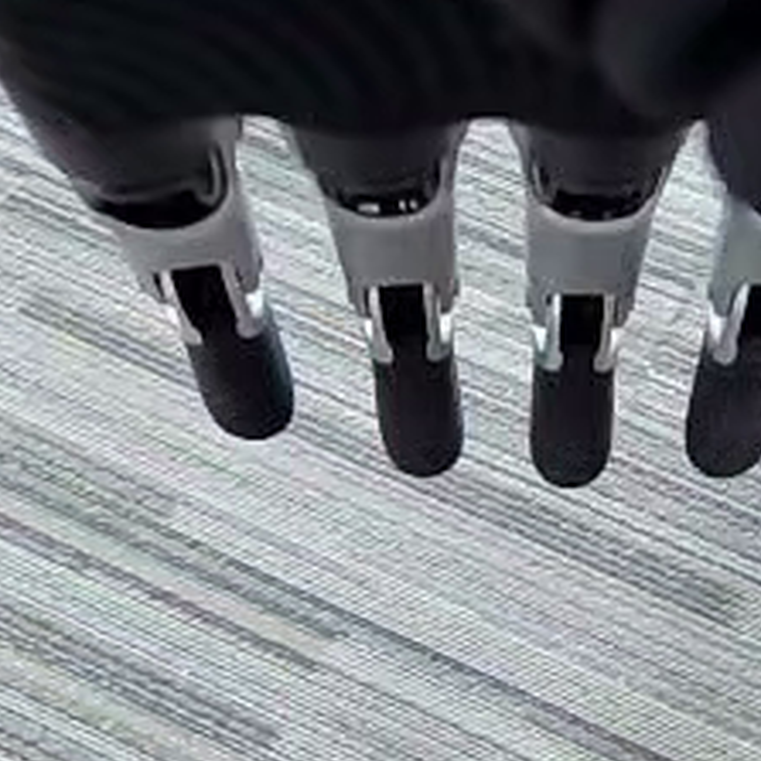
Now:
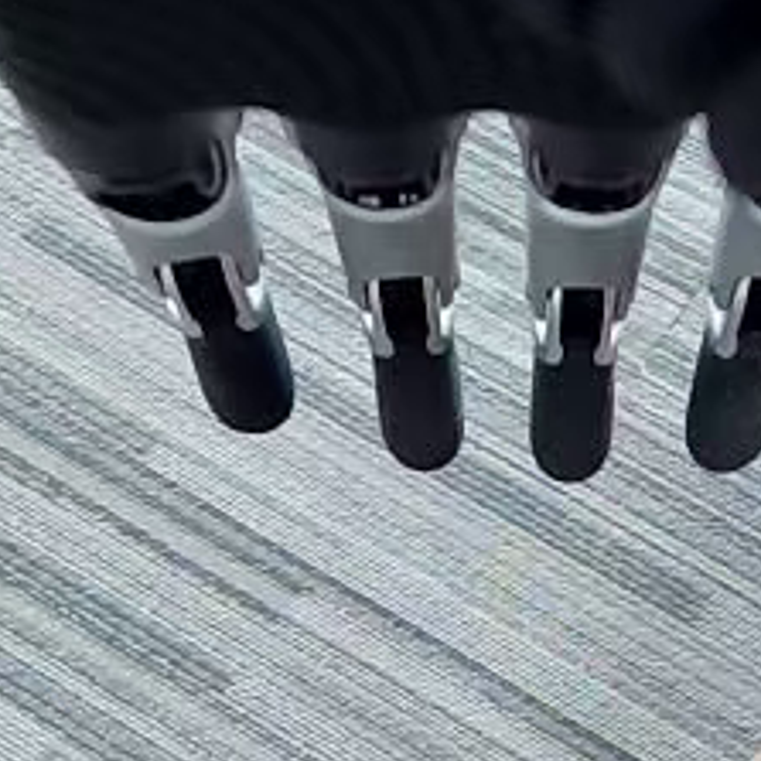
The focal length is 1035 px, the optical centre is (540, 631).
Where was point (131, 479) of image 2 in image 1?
[156, 542]
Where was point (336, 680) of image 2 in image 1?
[380, 723]
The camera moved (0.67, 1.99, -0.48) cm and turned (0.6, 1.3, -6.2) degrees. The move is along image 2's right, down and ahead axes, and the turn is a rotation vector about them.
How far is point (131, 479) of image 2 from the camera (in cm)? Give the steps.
In image 1: (156, 542)
Lens distortion: small
Without the rotation = (156, 542) rotated by (-0.6, -1.3, 6.2) degrees = (141, 510)
Disparity in y = 510 - 479 = 31 px
Pixels from centre = 510 - 631 = -121 px
Depth = (focal length · move down - pixels from centre · move ahead) / disparity = (1035 · 1.99 - (-121) · (-0.48)) / 31 = (2059.65 - 58.08) / 31 = 2001.57 / 31 = 64.6 cm
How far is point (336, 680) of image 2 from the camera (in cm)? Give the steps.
In image 1: (380, 723)
Lens distortion: small
Without the rotation = (380, 723) rotated by (-0.6, -1.3, 6.2) degrees = (346, 715)
Disparity in y = 715 - 680 = 35 px
Pixels from centre = 715 - 631 = 84 px
Depth = (focal length · move down - pixels from centre · move ahead) / disparity = (1035 · 1.99 - 84 · (-0.48)) / 35 = (2059.65 - (-40.32)) / 35 = 2099.97 / 35 = 60.0 cm
